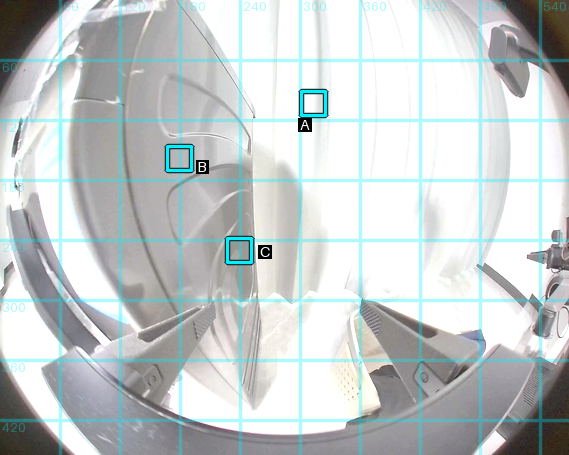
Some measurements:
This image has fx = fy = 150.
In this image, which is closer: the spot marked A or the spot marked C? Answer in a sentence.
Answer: Comparing the spot marked A with the spot marked C, the nearer to the camera is the spot marked C.
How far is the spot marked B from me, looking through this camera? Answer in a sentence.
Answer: The spot marked B is at a depth of 97 mm.
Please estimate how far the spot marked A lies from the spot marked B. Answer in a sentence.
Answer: The vector from the spot marked A to the spot marked B has a length of 532 mm.
